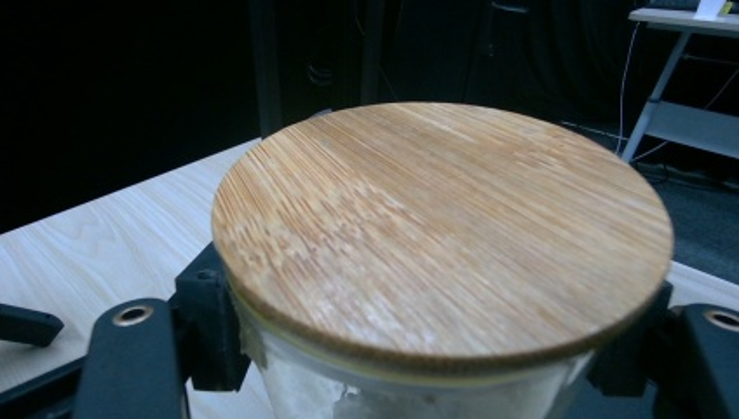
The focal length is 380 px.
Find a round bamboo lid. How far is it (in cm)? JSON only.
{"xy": [441, 240], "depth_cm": 6.9}
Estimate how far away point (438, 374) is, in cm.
5.2
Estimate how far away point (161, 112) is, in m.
1.06
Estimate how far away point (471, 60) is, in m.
1.51
